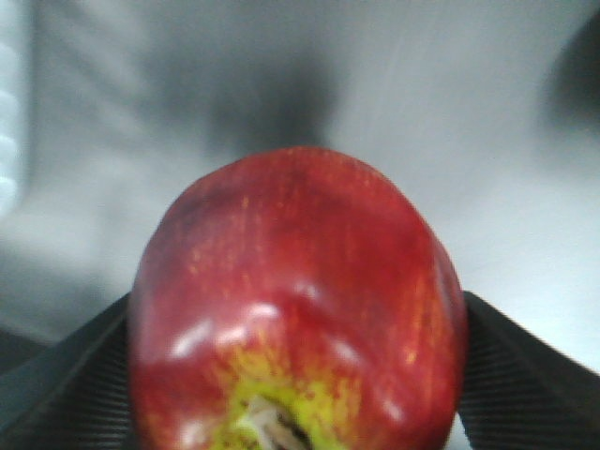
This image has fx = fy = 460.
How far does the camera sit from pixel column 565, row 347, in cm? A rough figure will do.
About 22 centimetres
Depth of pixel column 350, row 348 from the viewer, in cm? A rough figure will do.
About 8 centimetres
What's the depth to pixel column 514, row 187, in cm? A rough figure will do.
About 21 centimetres
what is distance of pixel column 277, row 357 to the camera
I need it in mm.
About 77 millimetres
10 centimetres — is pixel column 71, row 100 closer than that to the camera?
No
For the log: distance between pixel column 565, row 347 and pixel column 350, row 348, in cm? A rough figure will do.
About 19 centimetres
